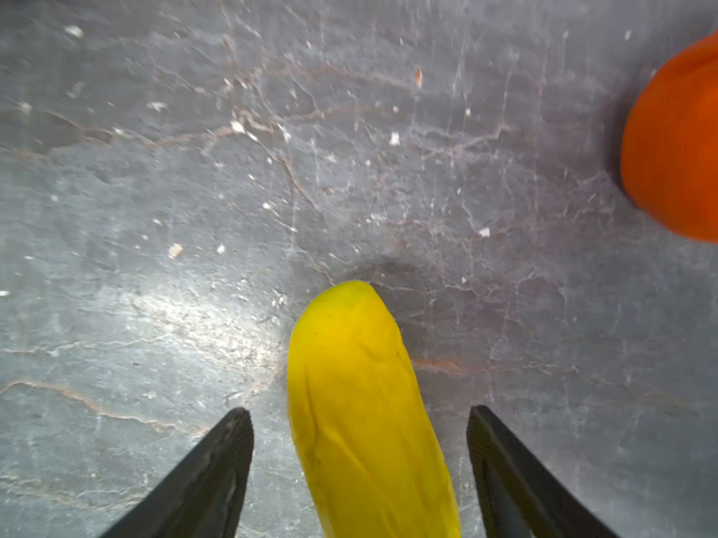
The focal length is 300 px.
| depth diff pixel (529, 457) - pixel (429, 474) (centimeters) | -2.8 |
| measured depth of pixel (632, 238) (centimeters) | 12.9 |
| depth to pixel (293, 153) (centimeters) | 12.3 |
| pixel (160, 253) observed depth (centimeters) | 12.6 |
